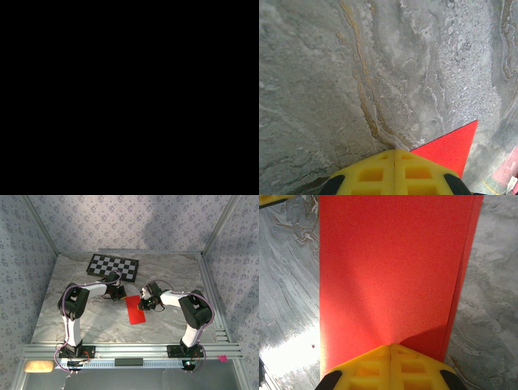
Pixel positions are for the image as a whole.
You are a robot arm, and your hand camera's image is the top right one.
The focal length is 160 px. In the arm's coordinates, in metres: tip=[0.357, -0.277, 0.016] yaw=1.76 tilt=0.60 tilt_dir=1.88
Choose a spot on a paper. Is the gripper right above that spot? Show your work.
Paper: pixel (453, 148)
Going straight down, the gripper lands at: (391, 156)
Error right in the image ≈ 0.064 m
Error up in the image ≈ -0.023 m, after correcting for the viewing angle (in raw pixels, the point is above the landing spot)
Image right, in the arm's axes = (cos(yaw), sin(yaw)) = (cos(1.76), sin(1.76)) = (-0.188, 0.982)
Image up, in the arm's axes = (-sin(yaw), cos(yaw)) = (-0.982, -0.188)
Move = error right * image right + error up * image up = 0.064 * (-0.188, 0.982) + (-0.023) * (-0.982, -0.188) = (0.011, 0.067) m
Target = tip + move = (0.357, -0.277) + (0.011, 0.067) = (0.368, -0.210) m
Length of the move = sqrt(0.011^2 + 0.067^2) = 0.068 m
Lined up (within 0.02 m)? 0.068 >= 0.02, so no
